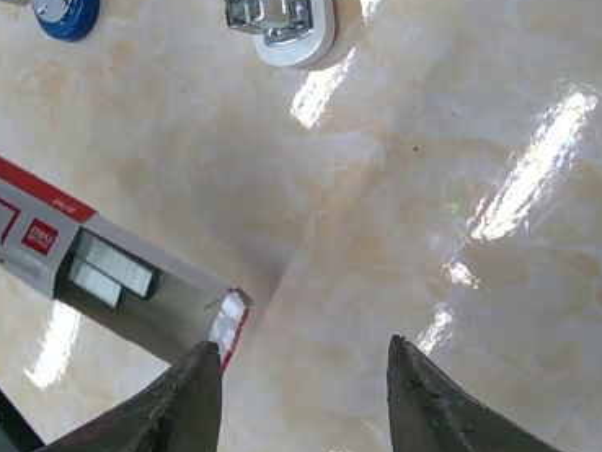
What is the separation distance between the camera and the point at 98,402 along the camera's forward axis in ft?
1.027

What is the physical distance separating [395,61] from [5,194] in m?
0.140

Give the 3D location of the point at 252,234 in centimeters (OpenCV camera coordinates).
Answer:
(-1.9, 0.3, 24.7)

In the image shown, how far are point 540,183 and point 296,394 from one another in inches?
4.75

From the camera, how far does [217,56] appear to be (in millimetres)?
246

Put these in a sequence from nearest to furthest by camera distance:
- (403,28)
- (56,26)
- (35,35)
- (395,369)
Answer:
(395,369), (403,28), (56,26), (35,35)

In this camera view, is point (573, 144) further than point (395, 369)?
Yes

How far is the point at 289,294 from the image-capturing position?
24.0 centimetres

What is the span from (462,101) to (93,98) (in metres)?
0.170

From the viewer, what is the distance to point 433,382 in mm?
113

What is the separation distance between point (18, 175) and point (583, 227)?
18.9 centimetres

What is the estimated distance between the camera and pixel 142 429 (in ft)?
0.294

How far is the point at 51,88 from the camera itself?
0.304 m

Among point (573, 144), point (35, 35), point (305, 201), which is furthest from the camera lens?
point (35, 35)

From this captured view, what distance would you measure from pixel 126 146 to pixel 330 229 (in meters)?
0.107

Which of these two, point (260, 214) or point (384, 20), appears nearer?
point (384, 20)

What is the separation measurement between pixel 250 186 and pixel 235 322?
0.055 metres

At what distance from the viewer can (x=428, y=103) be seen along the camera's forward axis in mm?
202

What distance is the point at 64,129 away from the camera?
30.2cm

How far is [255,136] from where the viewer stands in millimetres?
241

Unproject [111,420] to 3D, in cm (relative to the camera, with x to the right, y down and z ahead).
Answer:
(-2.9, 2.9, 9.6)

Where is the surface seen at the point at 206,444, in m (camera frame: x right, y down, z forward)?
(-0.019, 0.043, 0.124)

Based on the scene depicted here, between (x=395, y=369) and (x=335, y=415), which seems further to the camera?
(x=335, y=415)
